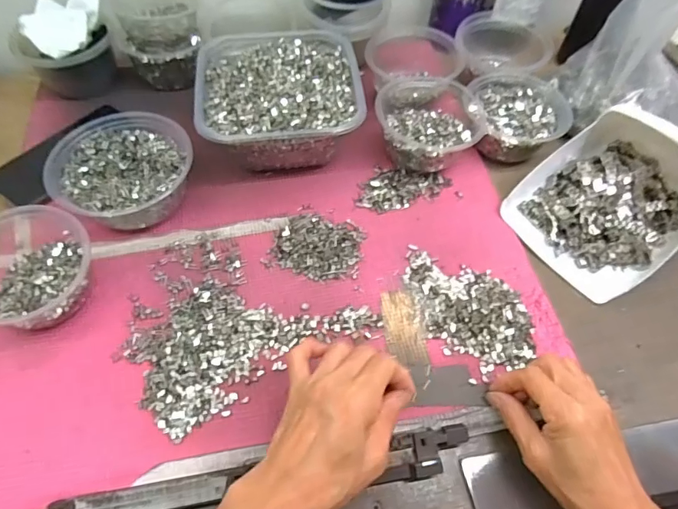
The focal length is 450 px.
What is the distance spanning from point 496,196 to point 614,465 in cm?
28.7

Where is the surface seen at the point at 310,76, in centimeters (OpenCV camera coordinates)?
(-3.2, -19.8, 50.6)

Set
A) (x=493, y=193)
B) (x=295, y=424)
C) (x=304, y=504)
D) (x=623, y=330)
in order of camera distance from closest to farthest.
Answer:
(x=304, y=504) → (x=295, y=424) → (x=623, y=330) → (x=493, y=193)

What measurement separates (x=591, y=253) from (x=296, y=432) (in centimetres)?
34.3

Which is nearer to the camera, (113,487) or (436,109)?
(113,487)

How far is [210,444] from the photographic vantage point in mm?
360

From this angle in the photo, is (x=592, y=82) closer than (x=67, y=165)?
No

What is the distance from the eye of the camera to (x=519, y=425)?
345mm

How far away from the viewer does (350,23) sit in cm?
57.6

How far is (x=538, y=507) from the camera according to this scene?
347 millimetres

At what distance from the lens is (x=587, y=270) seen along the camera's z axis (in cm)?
45.8

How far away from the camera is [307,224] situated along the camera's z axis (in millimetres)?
469

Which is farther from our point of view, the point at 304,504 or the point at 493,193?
the point at 493,193

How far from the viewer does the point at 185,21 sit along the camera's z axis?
0.552 meters

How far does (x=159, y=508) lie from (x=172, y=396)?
0.265 feet

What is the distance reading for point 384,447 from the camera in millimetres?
307

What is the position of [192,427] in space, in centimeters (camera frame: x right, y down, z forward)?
(-11.7, 13.9, 36.5)

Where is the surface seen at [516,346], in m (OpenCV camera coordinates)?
(0.156, 0.081, 0.400)

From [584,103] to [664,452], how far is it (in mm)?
375

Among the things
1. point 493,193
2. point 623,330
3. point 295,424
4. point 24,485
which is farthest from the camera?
point 493,193

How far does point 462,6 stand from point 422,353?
0.469 metres

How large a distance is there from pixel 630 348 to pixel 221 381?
14.71 inches

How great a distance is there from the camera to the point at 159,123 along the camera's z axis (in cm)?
47.1
